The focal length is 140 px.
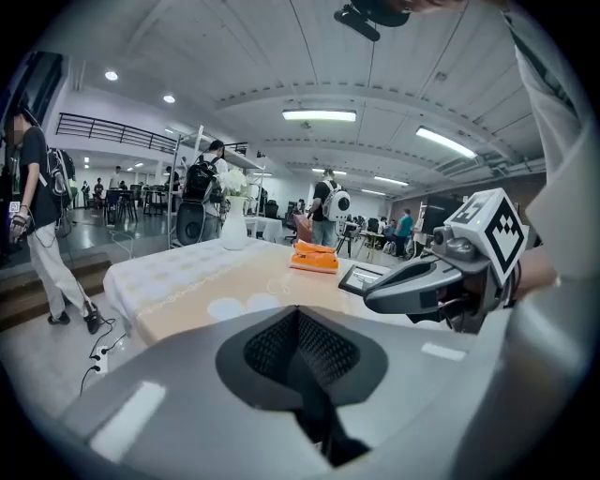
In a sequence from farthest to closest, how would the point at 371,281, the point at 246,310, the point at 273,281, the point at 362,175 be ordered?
the point at 362,175 → the point at 371,281 → the point at 273,281 → the point at 246,310

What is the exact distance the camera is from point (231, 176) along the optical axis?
436 mm

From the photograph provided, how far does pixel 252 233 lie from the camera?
204.7cm

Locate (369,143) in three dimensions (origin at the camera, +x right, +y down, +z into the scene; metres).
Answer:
(1.824, -2.289, 2.871)

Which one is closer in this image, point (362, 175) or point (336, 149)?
point (336, 149)

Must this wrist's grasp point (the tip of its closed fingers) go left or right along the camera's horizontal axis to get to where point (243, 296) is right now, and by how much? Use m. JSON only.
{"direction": "left", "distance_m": 0.117}

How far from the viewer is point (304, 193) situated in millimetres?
4988

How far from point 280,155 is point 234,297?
16.707 feet

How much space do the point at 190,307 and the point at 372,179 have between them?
5.764 metres

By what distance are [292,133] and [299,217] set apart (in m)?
2.271

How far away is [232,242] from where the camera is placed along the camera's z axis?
0.509m

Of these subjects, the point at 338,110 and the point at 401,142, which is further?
the point at 401,142

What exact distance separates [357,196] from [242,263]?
17.256 ft

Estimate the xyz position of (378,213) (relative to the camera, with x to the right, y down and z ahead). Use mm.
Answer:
(3041, -873, 4733)

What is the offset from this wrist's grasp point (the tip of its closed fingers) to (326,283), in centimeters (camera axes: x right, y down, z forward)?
(8.1, 8.1, 27.9)

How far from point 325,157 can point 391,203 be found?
3.022 m

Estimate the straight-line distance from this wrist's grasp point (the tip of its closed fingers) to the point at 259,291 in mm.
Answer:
223

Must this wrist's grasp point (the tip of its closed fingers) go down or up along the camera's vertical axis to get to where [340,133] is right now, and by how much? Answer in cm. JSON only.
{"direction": "up", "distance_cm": 244.1}

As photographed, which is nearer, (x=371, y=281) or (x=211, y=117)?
(x=371, y=281)

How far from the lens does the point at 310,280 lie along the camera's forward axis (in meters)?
0.390

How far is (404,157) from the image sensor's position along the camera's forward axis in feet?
9.372

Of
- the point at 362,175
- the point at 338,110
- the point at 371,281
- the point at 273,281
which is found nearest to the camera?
the point at 273,281

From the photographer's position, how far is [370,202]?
4.757 m

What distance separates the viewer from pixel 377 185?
4.627 metres

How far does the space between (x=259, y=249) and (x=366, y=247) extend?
4403mm

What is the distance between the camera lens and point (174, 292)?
223 millimetres

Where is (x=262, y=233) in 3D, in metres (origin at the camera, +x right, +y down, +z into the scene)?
(-0.613, -0.058, 2.622)
